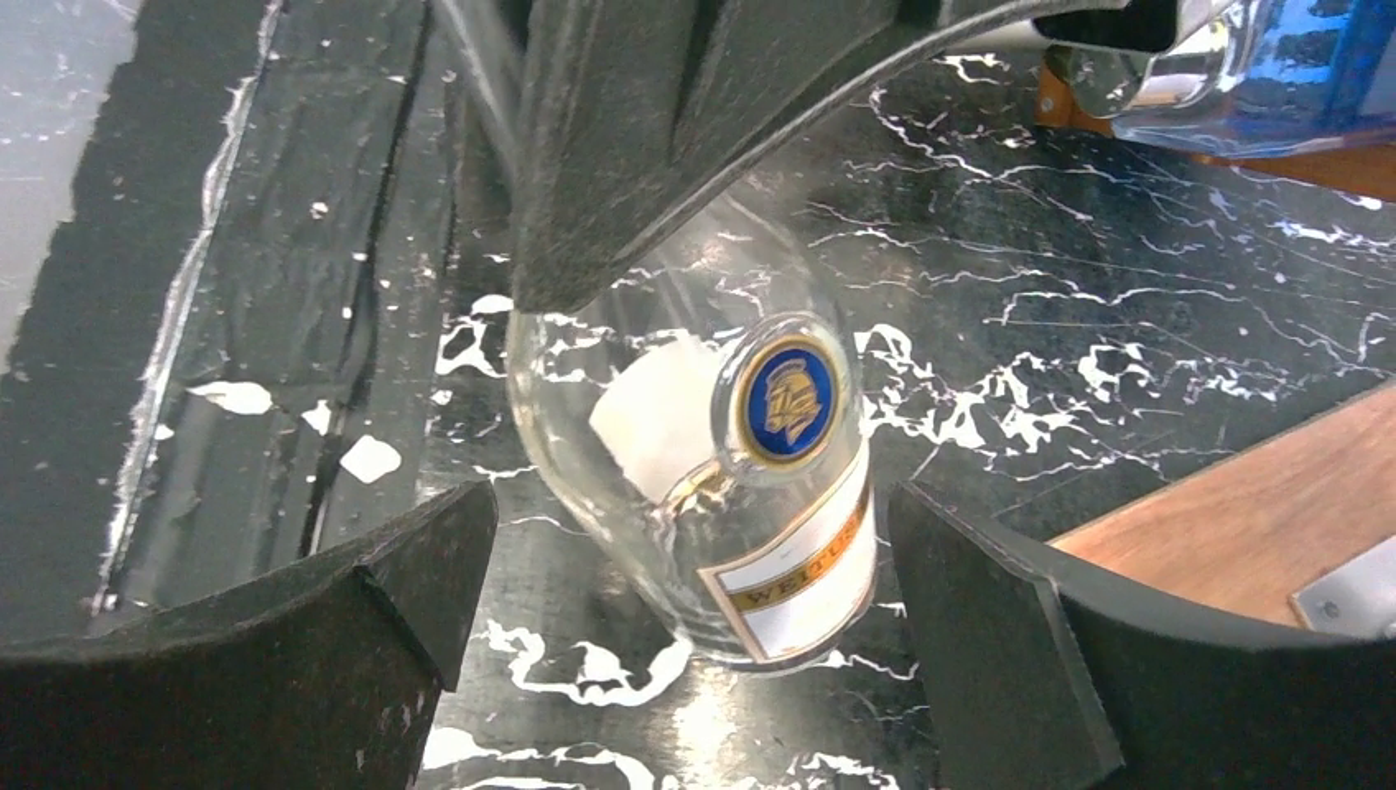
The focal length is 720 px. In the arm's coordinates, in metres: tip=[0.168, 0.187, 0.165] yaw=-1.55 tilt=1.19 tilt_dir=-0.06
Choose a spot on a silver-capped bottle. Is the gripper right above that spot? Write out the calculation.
Silver-capped bottle: at (685, 399)
Going straight down, the gripper lands at: (684, 499)
Error right in the image: about -0.003 m
Error up in the image: about 0.017 m
Image right, in the arm's axes = (cos(yaw), sin(yaw)) = (cos(-1.55), sin(-1.55)) = (0.021, -1.000)
Image up, in the arm's axes = (-sin(yaw), cos(yaw)) = (1.000, 0.021)
Move = error right * image right + error up * image up = -0.003 * (0.021, -1.000) + 0.017 * (1.000, 0.021) = (0.017, 0.003) m
Goal = tip + move = (0.168, 0.187) + (0.017, 0.003) = (0.185, 0.190) m
Length of the move = sqrt(0.017^2 + 0.003^2) = 0.017 m
Lined up (within 0.02 m)? 0.017 < 0.02, so yes
